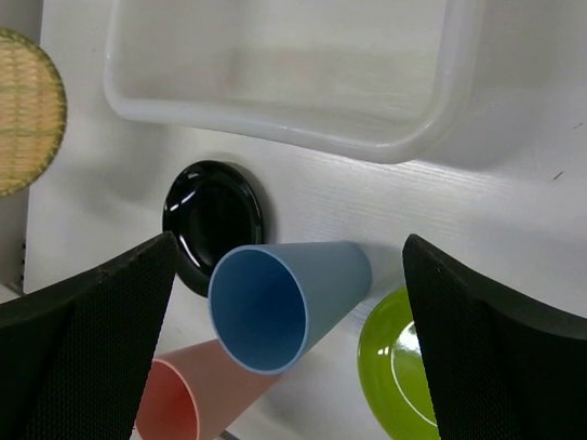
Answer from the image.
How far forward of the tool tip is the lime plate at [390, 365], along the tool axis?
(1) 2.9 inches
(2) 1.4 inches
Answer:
(2) 1.4 inches
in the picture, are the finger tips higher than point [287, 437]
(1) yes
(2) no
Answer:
(1) yes
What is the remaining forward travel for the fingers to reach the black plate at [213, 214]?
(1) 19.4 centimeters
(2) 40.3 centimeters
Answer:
(1) 19.4 centimeters
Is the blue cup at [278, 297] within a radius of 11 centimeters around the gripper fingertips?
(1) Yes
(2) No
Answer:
(2) No
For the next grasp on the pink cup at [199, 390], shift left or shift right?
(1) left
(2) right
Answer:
(1) left
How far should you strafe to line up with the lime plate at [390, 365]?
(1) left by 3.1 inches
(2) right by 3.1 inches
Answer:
(2) right by 3.1 inches
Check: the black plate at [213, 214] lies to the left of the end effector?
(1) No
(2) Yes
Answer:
(2) Yes
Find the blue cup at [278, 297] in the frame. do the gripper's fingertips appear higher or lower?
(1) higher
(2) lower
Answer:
(1) higher
